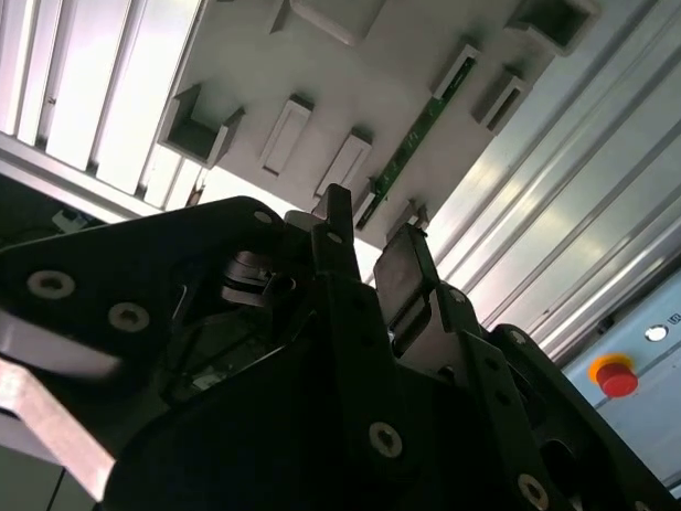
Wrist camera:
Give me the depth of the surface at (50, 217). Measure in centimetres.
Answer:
130.2 cm
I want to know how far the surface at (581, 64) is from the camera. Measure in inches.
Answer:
11.1 in
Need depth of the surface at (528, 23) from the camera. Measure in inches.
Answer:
9.4 in
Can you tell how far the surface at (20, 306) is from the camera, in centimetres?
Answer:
6.4 cm
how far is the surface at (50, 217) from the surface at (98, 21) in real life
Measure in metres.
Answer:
1.243 m
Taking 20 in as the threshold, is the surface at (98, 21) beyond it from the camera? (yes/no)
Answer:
no
